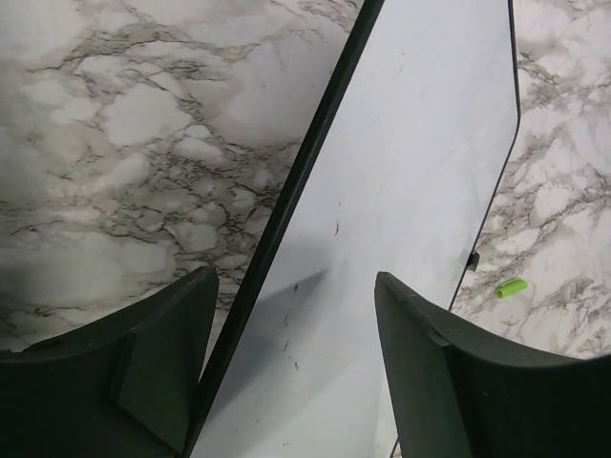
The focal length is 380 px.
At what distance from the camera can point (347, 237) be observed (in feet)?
0.570

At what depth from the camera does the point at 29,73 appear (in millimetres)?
239

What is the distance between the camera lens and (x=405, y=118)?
0.615 ft

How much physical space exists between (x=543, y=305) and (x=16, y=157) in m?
0.566

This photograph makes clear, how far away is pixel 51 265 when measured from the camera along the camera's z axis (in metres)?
0.253

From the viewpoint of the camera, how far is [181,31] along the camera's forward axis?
27.3 cm

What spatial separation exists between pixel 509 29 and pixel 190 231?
284mm

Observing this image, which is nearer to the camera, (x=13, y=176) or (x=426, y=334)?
(x=426, y=334)

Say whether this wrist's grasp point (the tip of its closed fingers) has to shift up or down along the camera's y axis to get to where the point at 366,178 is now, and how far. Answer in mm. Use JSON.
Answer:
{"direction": "up", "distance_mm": 44}

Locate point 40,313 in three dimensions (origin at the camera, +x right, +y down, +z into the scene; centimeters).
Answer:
(-18.3, 5.5, 25.3)

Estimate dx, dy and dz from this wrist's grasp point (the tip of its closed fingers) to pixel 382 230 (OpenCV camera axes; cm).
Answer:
(4.6, -2.0, 5.3)

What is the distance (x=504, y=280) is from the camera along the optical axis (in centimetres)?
44.3

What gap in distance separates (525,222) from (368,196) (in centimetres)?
35.6

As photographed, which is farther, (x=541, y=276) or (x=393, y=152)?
(x=541, y=276)

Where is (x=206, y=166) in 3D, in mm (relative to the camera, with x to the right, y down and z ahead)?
(-79, -52, 290)

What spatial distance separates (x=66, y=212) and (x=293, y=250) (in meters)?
0.195

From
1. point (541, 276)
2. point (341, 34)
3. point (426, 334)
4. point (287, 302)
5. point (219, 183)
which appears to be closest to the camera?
point (426, 334)

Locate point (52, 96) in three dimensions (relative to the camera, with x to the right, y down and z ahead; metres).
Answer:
(-0.169, -0.091, 0.245)

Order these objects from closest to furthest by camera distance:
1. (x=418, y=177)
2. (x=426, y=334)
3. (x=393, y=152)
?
(x=426, y=334), (x=393, y=152), (x=418, y=177)

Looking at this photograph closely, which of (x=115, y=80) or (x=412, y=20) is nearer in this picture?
(x=412, y=20)

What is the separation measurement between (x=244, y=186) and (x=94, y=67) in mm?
132

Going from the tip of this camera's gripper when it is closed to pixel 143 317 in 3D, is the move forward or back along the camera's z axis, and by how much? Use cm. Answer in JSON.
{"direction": "back", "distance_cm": 5.4}

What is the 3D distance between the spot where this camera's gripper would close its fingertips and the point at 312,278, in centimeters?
1.4

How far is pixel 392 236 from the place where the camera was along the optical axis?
8.49 inches

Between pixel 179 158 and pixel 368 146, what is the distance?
0.557 feet

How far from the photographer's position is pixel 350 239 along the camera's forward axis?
0.177 meters

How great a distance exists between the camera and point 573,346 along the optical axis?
20.24 inches
